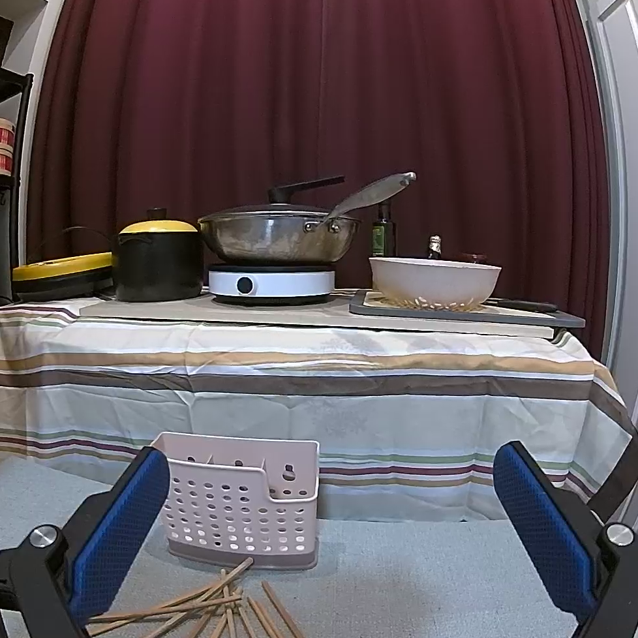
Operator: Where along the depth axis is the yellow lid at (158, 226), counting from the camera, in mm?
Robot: 746 mm
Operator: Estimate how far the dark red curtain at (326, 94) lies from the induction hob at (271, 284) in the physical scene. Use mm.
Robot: 631 mm
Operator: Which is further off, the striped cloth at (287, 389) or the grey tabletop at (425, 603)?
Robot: the striped cloth
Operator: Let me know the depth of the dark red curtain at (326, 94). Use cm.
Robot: 93.6 cm
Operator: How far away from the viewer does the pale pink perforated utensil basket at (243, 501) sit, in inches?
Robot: 15.3 in
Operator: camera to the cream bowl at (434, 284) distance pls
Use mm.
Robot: 602 mm
